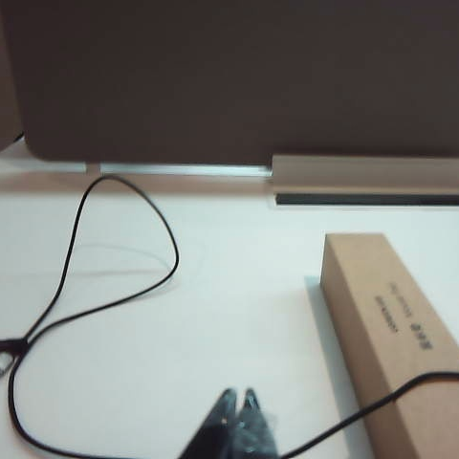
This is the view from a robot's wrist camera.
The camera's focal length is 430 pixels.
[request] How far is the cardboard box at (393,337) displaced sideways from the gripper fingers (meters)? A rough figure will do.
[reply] 0.09 meters right
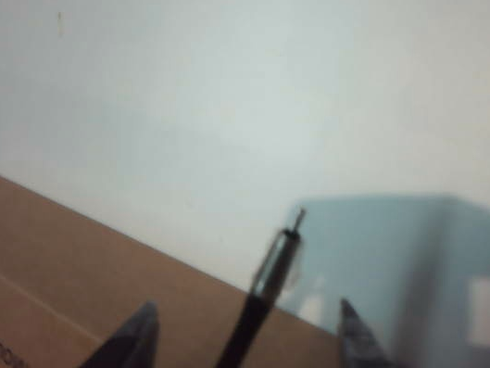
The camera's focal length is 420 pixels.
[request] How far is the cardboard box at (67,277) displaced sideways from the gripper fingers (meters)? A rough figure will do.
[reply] 0.07 meters left
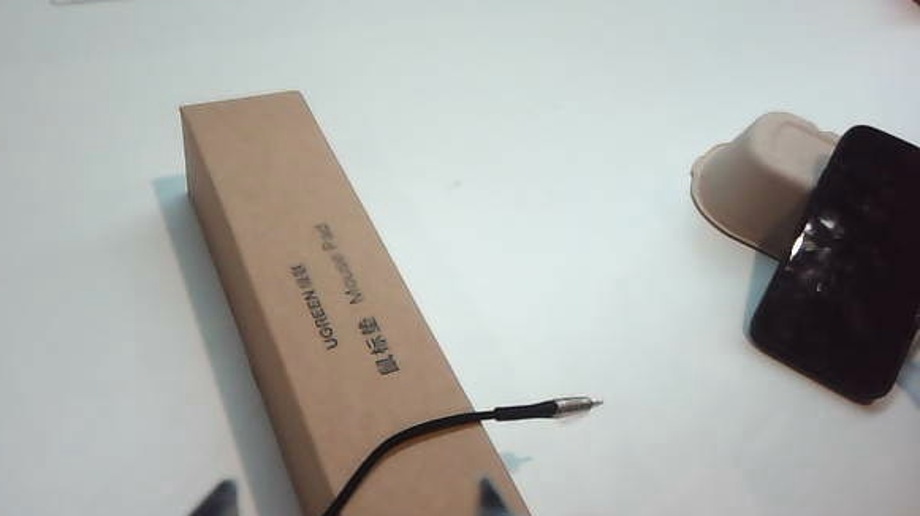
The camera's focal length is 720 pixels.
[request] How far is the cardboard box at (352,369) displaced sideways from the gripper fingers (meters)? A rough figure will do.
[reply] 0.02 meters left
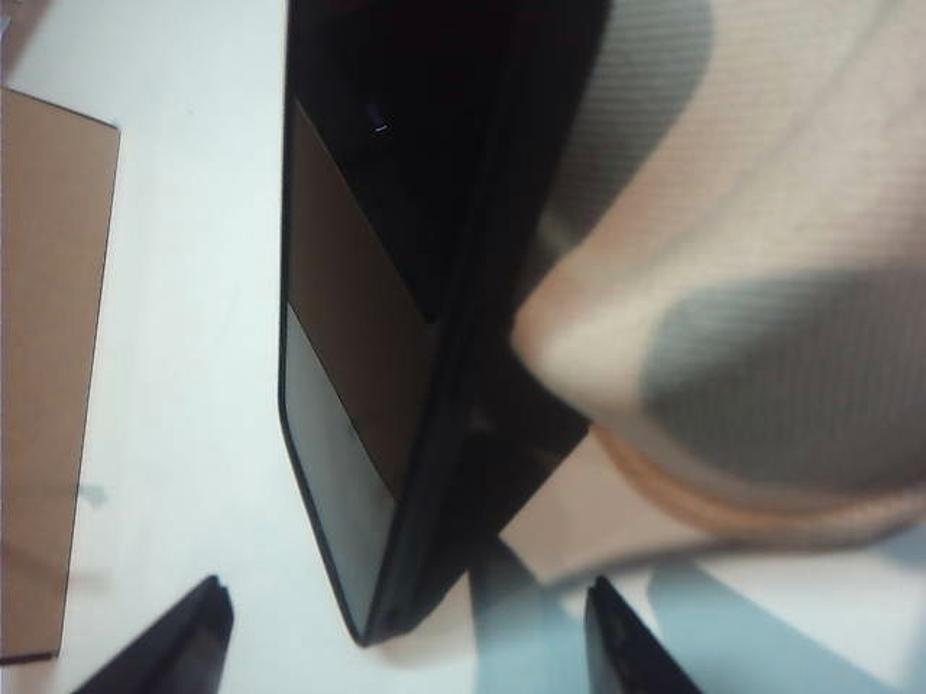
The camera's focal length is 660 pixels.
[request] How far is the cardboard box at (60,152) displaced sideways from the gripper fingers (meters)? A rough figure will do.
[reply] 0.23 meters left
